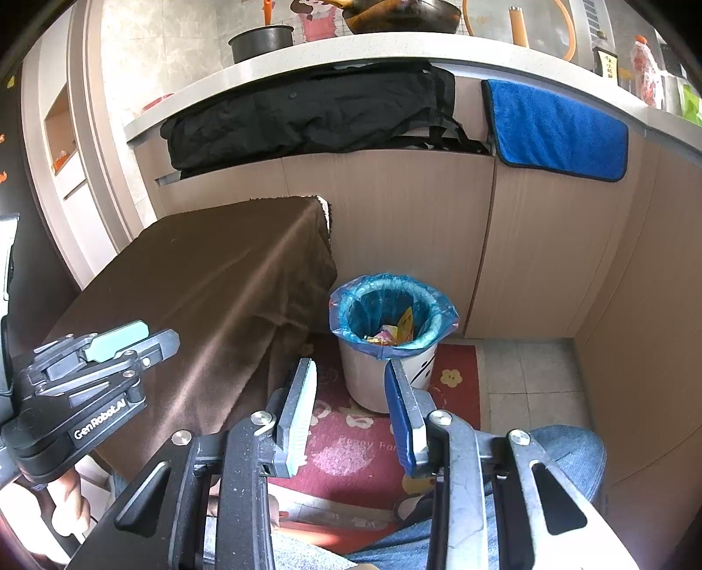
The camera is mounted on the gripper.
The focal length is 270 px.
what is distance of the spot at pixel column 487, row 305 to the camera
No need to be exact. Say it as you would aloud.
sixty-six centimetres
Quick one: depth of the spot at pixel column 576, row 252? No need to be exact. Say it as you would aloud.
forty-nine centimetres
Depth-wise, the spot at pixel column 405, row 126 or the spot at pixel column 340, row 435: which comes first?
the spot at pixel column 405, row 126
Please tell me the depth of the spot at pixel column 555, row 211 as seen from the camera. No need to be exact. Say it as you would aloud.
forty-four centimetres
Depth reading at the spot at pixel column 145, row 365? No need to be exact. Say it as you would aloud.
thirteen centimetres
How much distance separates the camera from the spot at pixel column 281, row 94? No need to be exact. Say it as you would aloud.
forty-one centimetres
Between the spot at pixel column 555, row 211 and the spot at pixel column 340, row 435, how far is it? No need to be exact. Say it as you would aloud.
seventy-seven centimetres
